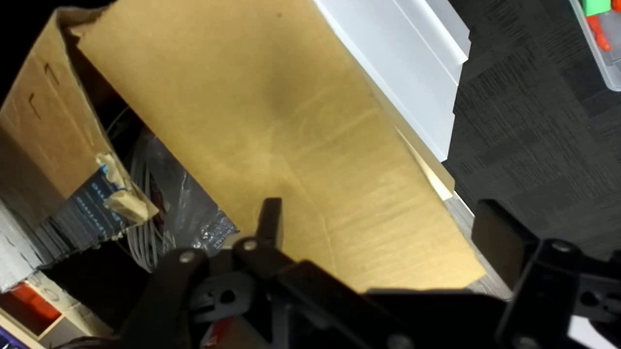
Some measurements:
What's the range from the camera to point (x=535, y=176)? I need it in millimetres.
1320 mm.
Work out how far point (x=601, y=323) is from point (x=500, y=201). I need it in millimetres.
1467 mm.
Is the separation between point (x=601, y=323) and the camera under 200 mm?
Yes.
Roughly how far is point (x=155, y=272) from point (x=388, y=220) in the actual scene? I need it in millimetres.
118 mm.
